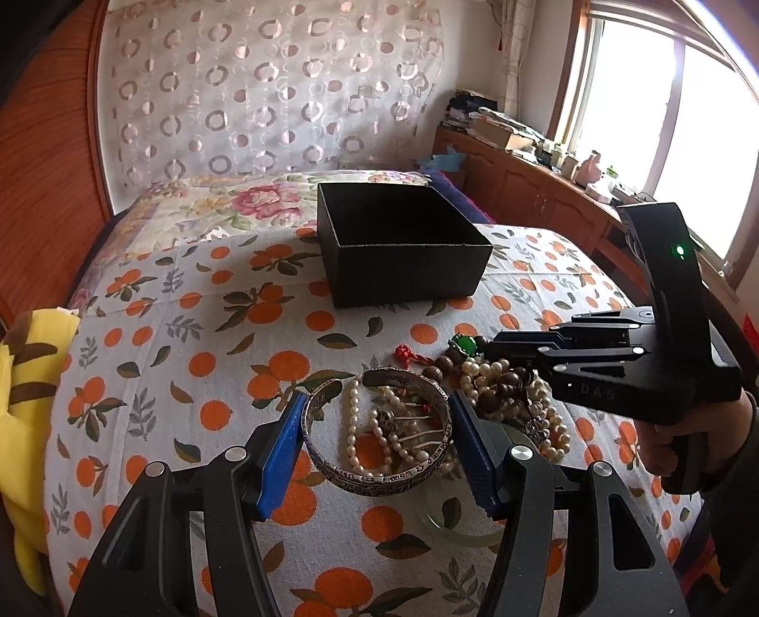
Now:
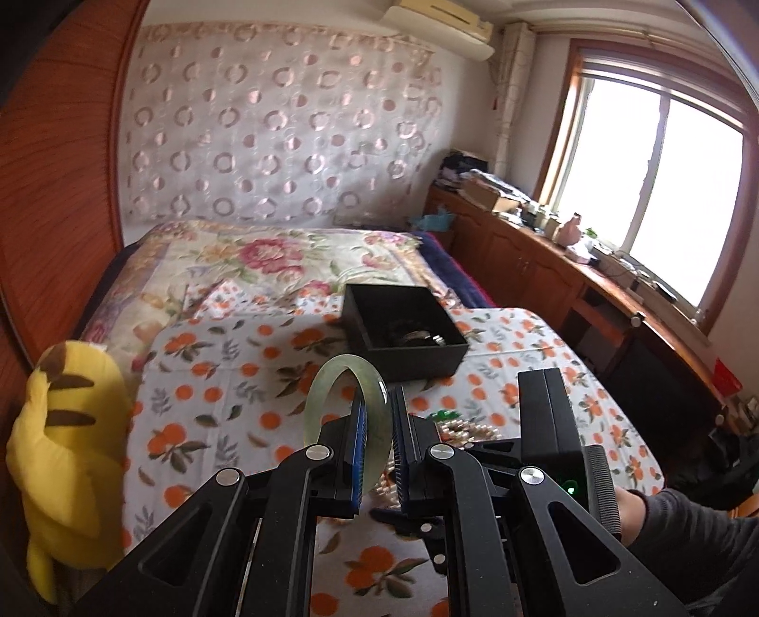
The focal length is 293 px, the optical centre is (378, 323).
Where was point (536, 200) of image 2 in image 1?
[551, 139]
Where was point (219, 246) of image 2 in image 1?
[212, 198]
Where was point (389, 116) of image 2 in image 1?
[388, 58]
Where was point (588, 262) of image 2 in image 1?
[610, 202]
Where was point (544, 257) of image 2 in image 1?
[564, 194]
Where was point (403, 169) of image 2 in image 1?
[408, 111]
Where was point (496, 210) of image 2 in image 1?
[509, 148]
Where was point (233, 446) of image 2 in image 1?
[150, 402]
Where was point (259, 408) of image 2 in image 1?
[192, 348]
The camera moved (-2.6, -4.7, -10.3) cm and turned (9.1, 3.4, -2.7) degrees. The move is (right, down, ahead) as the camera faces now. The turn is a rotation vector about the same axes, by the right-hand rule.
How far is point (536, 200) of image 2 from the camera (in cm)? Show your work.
Same point in image 1: (551, 139)
Lens distortion: too large to triangulate
Depth: about 175.6 cm
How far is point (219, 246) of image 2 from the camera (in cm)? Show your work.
Same point in image 1: (212, 198)
Lens distortion: too large to triangulate
Depth: about 106.4 cm
